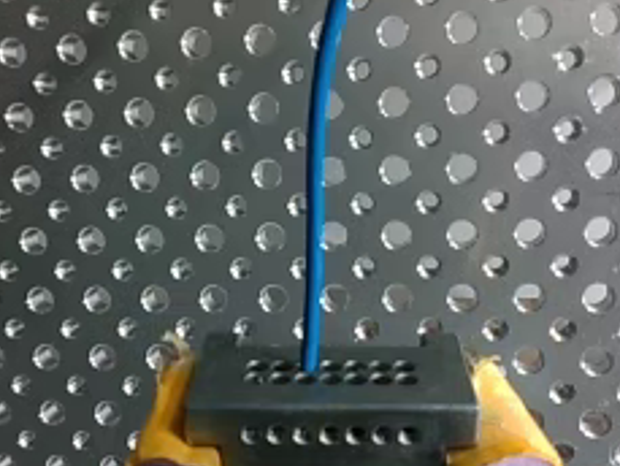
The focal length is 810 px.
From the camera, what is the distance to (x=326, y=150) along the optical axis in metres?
0.252

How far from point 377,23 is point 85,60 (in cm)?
9.2

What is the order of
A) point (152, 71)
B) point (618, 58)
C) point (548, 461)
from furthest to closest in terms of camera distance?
point (152, 71) > point (618, 58) > point (548, 461)

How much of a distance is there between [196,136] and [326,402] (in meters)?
0.159

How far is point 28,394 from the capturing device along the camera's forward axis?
281mm

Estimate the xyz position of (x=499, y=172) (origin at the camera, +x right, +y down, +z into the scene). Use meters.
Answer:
(0.057, -0.018, 0.245)

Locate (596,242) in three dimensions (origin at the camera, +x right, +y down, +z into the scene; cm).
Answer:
(8.6, 0.3, 24.4)

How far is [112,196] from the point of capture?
26.5cm

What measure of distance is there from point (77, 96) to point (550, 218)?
0.152m

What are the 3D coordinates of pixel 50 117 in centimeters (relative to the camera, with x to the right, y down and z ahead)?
(-8.3, -3.7, 26.5)

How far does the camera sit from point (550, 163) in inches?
9.52

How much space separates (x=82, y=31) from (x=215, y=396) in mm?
176

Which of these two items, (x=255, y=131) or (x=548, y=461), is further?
(x=255, y=131)

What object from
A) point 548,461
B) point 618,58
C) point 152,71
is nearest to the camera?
point 548,461

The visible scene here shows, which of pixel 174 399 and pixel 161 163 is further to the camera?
pixel 161 163

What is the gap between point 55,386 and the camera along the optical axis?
27.9 cm

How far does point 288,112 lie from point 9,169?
9.4 centimetres

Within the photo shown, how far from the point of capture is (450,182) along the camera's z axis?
9.74 inches

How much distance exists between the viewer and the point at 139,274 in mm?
268

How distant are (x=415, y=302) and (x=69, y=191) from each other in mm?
118

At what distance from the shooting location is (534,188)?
24.4cm

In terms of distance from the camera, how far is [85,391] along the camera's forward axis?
279 millimetres

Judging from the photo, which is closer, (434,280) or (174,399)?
(174,399)
